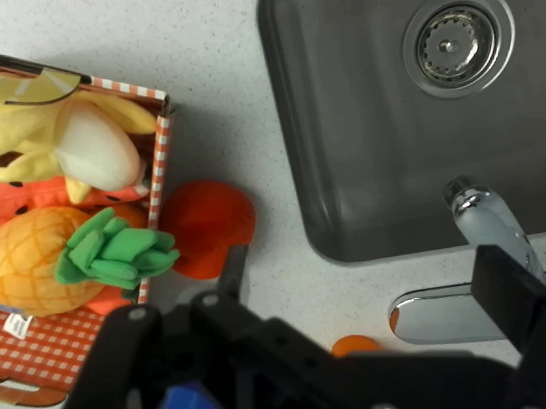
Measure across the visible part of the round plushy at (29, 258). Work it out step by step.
Physical span ≈ 7.2 cm
Endpoints: (21, 215), (41, 315)
Apparent span = √((41 - 21)² + (315 - 215)²) = 102 px
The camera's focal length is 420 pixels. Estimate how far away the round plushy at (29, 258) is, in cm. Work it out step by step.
Distance = focal length × physical span / apparent span = 420 × 7.2 / 102 = 29.6 cm
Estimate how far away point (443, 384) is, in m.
0.09
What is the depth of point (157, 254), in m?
0.25
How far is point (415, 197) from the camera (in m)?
0.41
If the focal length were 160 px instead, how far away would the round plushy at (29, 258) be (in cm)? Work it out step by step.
Distance = focal length × physical span / apparent span = 160 × 7.2 / 102 = 11.3 cm
